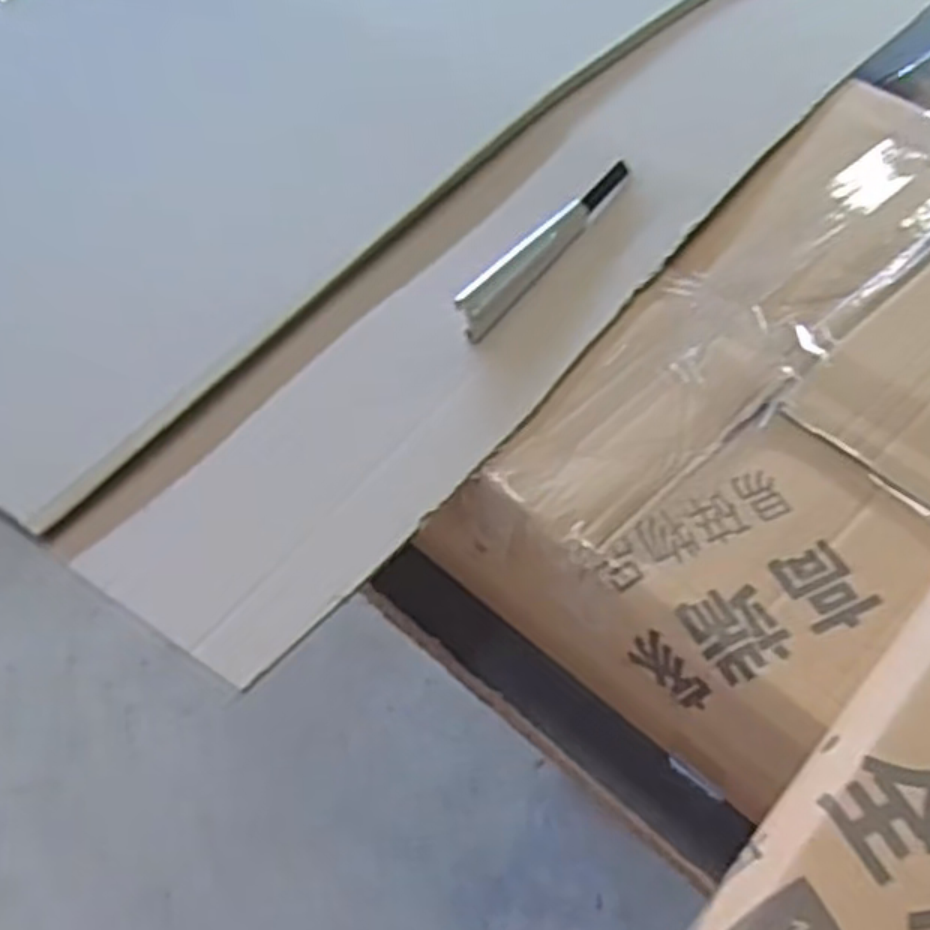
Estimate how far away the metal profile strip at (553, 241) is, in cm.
68.5
